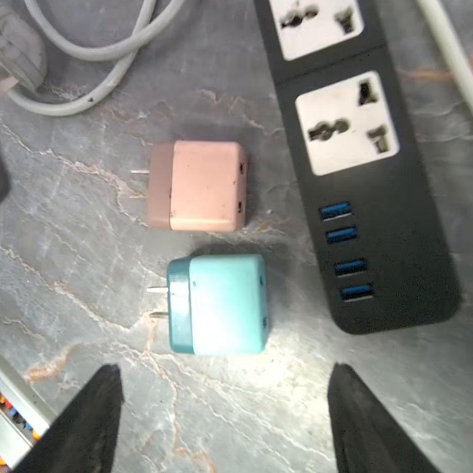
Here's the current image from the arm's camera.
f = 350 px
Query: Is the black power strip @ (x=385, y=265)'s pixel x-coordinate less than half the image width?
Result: No.
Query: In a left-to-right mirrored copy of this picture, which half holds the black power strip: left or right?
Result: Left.
